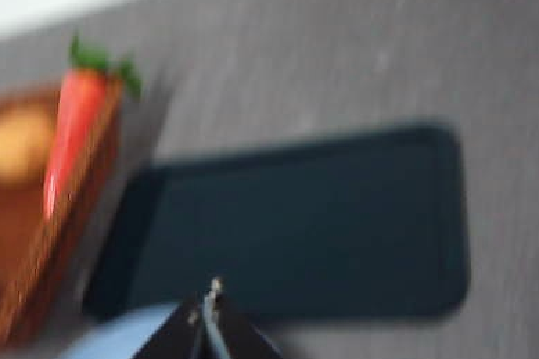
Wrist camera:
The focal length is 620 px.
To grab the tray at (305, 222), do I steer left or right?

right

How far is it, along the gripper's heading, from the fingertips to the tray (centimetres)?

28.9 cm

